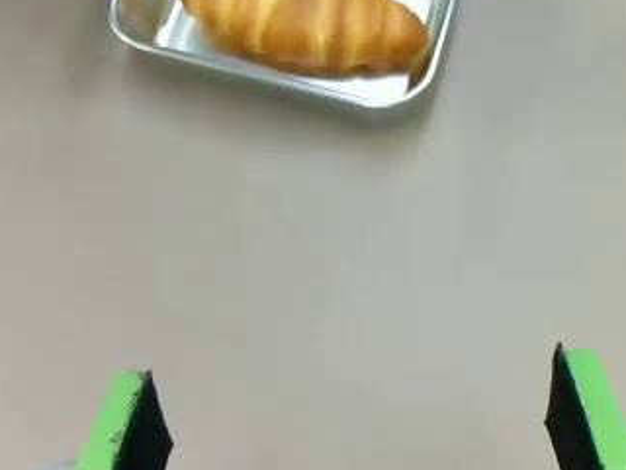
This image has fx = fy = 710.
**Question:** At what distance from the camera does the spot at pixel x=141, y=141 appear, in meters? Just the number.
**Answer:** 0.416

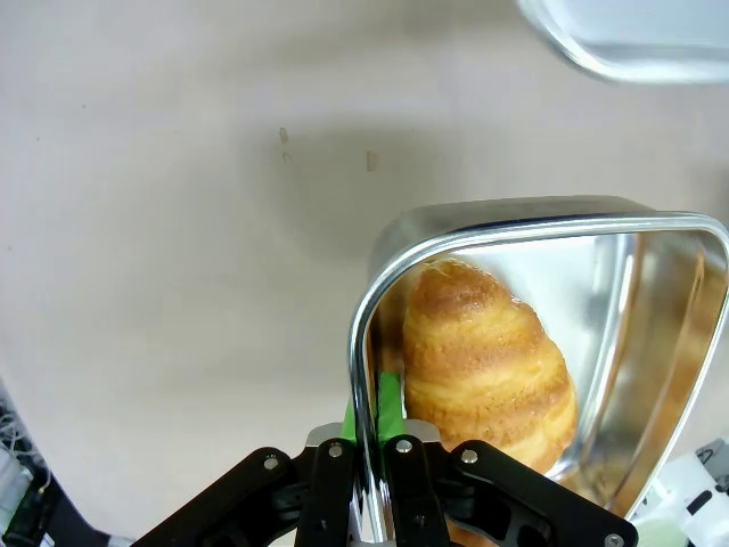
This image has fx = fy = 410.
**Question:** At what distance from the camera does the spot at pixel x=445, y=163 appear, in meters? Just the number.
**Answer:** 0.267

